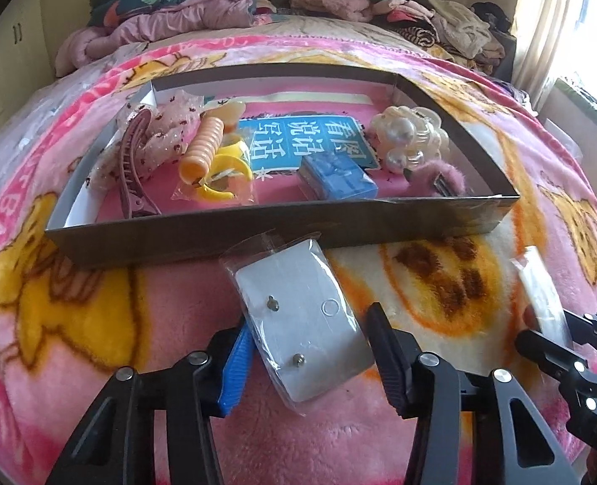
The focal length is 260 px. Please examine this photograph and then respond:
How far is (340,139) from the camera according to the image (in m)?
0.204

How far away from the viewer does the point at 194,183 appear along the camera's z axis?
0.135 m

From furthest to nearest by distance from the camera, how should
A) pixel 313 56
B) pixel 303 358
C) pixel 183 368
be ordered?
pixel 313 56, pixel 303 358, pixel 183 368

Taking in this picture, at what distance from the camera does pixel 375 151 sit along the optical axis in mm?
199

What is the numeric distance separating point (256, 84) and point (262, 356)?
279 mm

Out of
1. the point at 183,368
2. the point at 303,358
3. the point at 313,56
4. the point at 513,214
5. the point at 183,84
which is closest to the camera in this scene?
the point at 183,368

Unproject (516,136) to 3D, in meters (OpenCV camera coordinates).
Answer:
(0.356, -0.179, 0.287)

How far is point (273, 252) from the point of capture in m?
0.119

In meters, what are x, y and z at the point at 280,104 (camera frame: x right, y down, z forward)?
(-0.021, -0.145, 0.244)

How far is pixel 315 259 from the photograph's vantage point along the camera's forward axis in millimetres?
111

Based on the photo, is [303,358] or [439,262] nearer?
[303,358]

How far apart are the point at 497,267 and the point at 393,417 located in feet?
0.411

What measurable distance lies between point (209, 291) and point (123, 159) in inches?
3.94

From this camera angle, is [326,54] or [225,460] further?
[326,54]

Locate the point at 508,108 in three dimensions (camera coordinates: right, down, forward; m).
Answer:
(0.448, -0.297, 0.366)

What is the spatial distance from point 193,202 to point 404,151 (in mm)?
145

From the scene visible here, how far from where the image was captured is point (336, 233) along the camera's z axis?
0.129 m

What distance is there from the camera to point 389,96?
0.897 feet

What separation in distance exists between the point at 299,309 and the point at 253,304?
0.062ft

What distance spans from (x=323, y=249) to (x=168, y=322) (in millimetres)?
91

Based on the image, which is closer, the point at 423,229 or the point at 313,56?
the point at 423,229

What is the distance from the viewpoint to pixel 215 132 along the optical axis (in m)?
0.149

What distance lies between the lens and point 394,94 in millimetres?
270
